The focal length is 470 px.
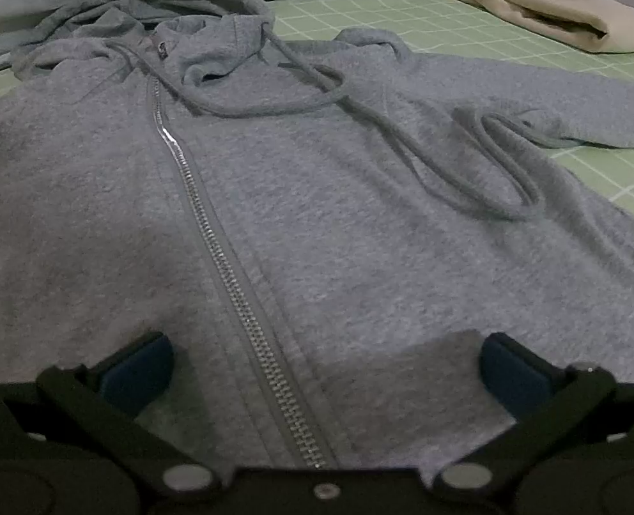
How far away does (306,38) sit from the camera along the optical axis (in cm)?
41.9

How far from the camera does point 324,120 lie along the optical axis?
0.263 m

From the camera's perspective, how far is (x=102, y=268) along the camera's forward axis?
18.2cm

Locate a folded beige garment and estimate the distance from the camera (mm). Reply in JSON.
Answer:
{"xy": [571, 20], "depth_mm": 438}

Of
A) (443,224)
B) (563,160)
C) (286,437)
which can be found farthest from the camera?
(563,160)

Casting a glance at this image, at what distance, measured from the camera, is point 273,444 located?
0.130 metres

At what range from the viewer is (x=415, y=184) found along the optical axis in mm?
218

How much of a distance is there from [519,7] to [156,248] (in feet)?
1.730

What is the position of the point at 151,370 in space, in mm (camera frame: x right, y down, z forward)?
(-46, 32, 128)

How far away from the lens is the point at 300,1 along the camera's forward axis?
0.511 meters

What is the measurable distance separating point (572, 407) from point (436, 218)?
0.136m

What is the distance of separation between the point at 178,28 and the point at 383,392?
33.7cm

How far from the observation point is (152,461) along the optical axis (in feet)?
0.200

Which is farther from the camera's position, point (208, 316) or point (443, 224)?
point (443, 224)

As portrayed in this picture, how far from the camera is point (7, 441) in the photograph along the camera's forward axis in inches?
2.31

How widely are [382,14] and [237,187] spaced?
37.5 centimetres

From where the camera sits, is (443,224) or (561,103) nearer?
(443,224)

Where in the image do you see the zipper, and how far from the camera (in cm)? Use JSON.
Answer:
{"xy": [219, 253], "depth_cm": 18.7}

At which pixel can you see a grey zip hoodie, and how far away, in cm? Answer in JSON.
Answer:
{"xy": [321, 195], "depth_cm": 21.4}

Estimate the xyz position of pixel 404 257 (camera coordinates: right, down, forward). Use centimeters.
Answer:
(3.4, 0.0, 18.6)
